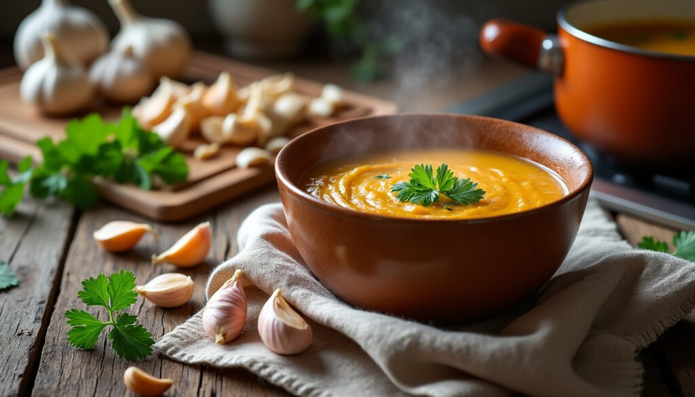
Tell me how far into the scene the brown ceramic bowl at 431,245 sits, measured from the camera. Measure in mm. 569mm
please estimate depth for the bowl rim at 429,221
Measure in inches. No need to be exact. 22in
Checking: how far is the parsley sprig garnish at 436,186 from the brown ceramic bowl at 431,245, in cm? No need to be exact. 6cm
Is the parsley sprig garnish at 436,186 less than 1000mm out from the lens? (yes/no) Yes
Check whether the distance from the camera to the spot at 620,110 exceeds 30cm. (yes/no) Yes
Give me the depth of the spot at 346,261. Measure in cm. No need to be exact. 59cm
